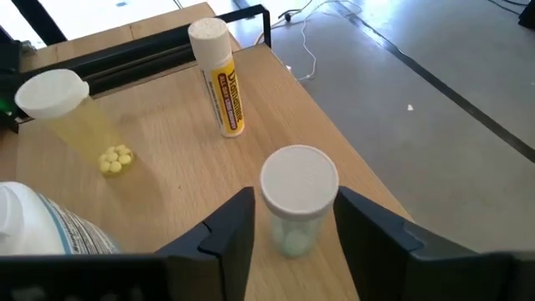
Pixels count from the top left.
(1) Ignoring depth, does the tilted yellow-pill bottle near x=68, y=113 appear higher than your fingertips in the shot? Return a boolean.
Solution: True.
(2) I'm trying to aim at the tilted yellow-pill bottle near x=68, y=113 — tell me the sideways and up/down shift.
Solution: Left: 10.3 cm, up: 2.9 cm.
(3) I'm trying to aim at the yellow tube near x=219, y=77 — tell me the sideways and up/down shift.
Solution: Left: 3.8 cm, up: 4.2 cm.
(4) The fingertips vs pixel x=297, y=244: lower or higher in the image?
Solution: Higher.
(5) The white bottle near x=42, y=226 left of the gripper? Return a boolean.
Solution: True
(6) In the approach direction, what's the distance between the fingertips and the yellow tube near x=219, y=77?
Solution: 4.8 cm.
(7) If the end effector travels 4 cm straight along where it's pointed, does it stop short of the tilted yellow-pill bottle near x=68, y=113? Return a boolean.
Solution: False
